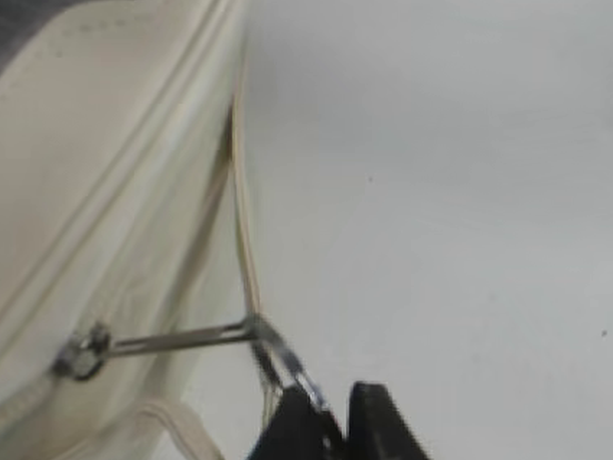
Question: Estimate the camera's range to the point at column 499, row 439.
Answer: 9.3 inches

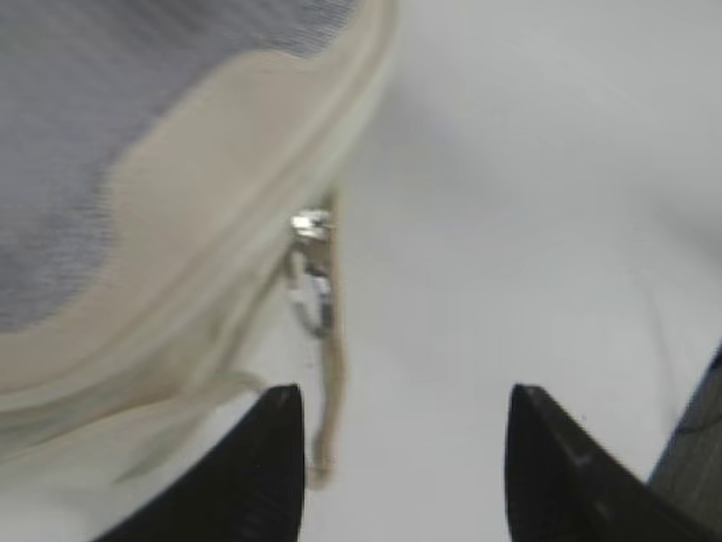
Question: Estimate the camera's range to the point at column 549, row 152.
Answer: 10.7 inches

